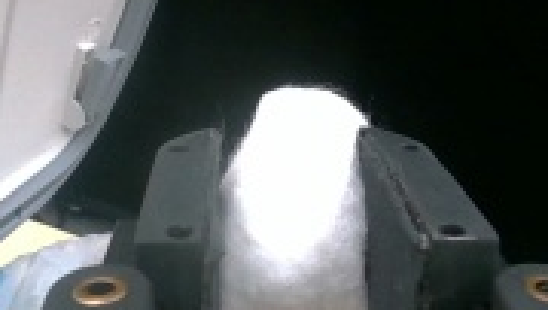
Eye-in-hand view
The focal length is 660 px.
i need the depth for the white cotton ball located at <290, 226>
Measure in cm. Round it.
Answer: Looks like 10 cm.
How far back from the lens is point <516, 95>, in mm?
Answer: Its depth is about 1139 mm.
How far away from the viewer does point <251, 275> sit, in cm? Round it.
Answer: 9 cm.
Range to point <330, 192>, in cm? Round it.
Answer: Roughly 10 cm.
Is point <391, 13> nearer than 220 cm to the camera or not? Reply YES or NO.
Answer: YES
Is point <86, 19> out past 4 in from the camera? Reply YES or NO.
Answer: YES
